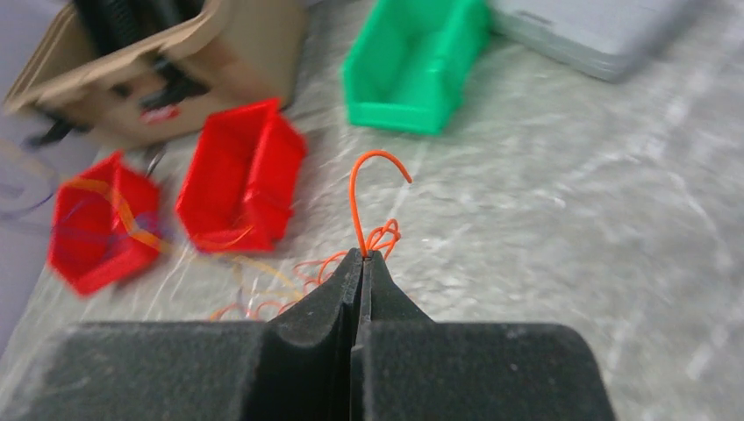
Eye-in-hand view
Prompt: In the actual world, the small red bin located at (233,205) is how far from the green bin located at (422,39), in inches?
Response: 13.3 inches.

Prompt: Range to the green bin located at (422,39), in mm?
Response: 505 millimetres.

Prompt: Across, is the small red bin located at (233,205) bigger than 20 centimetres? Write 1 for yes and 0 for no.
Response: 0

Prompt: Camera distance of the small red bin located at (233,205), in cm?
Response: 52.2 centimetres.

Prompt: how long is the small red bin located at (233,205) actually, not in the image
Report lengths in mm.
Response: 191 millimetres.

